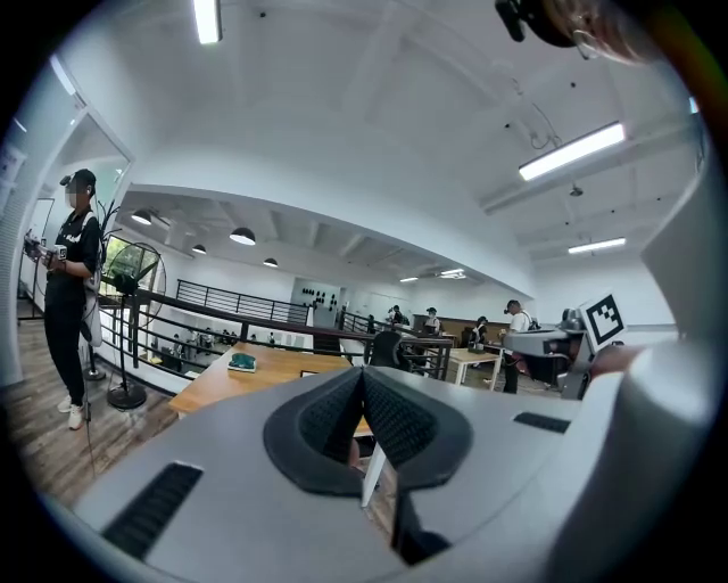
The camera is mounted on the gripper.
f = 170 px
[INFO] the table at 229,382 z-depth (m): 0.7
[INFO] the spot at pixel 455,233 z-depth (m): 2.4
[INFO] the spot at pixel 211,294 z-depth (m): 5.7
